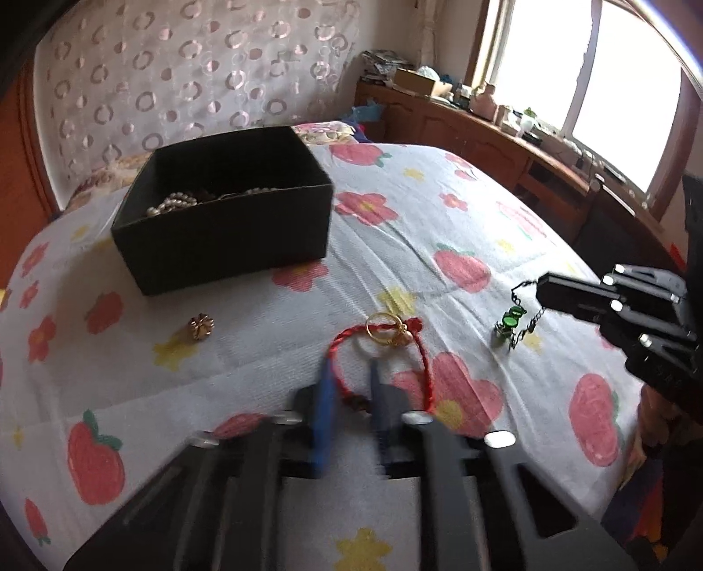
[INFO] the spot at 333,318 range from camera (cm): 15.1
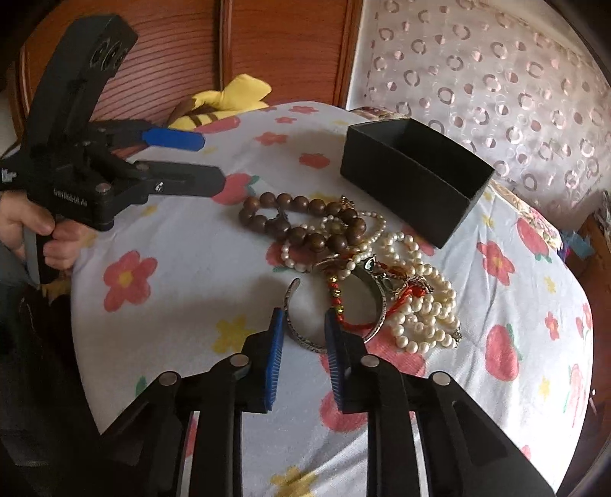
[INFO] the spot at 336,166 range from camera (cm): 24.5
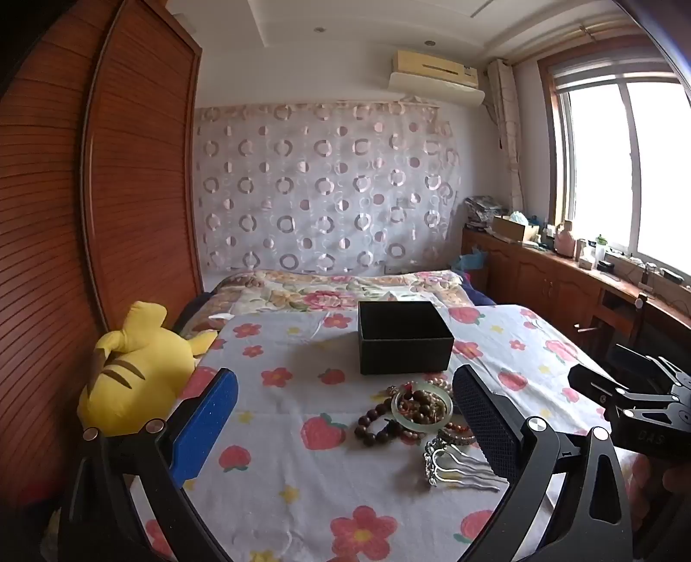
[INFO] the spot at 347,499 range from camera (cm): 18.5
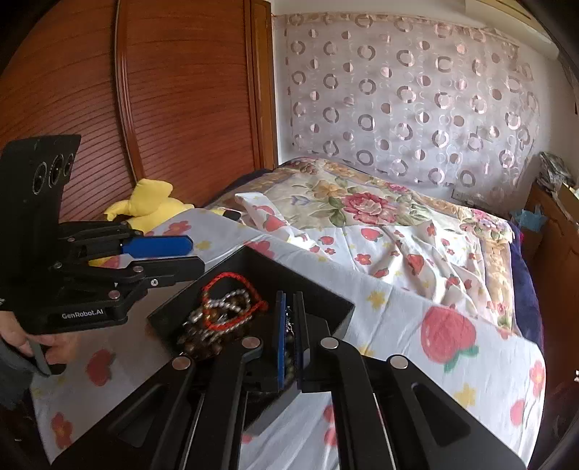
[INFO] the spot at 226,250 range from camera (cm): 31.5
